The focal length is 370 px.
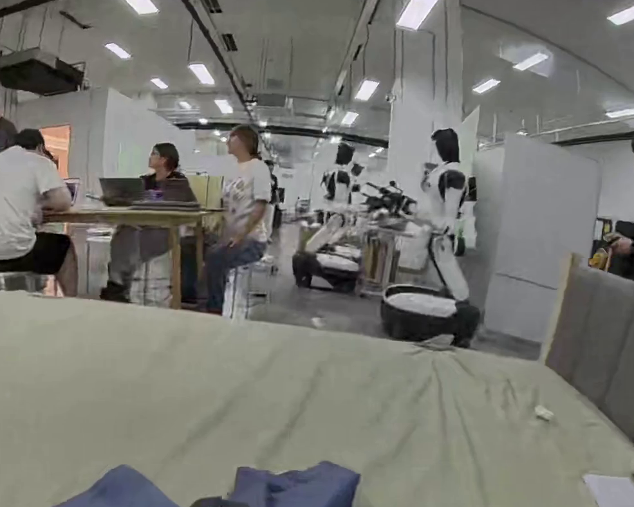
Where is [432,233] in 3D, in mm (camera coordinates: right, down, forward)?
(818, -166, 2573)

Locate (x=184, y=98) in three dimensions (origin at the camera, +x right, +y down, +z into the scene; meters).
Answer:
(-2.764, -3.676, 7.645)

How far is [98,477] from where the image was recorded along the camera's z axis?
12.80 inches

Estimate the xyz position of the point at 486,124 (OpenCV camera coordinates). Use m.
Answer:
(3.628, -2.811, 7.152)

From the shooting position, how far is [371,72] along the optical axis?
6.822 metres

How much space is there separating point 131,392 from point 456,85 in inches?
253.61

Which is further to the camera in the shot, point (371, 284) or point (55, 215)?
point (371, 284)

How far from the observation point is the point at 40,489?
0.271 metres

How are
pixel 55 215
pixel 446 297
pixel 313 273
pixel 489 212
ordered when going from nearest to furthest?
pixel 55 215
pixel 446 297
pixel 489 212
pixel 313 273

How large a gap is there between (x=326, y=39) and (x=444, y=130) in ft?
18.992

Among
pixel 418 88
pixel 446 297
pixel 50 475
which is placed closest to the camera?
pixel 50 475

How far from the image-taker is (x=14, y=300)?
896 mm

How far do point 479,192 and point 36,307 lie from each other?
363.6 centimetres

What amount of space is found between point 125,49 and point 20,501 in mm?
8533

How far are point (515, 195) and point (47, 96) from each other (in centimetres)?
788.3

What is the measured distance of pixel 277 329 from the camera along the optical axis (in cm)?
99.8

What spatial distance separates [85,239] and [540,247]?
12.558 feet

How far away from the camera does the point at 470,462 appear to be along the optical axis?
50.9 cm

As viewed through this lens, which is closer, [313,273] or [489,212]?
[489,212]

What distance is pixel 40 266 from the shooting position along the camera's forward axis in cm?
156.5

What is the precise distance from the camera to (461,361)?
0.983 metres

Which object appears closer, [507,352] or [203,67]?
[507,352]

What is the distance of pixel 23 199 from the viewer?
1.397 m
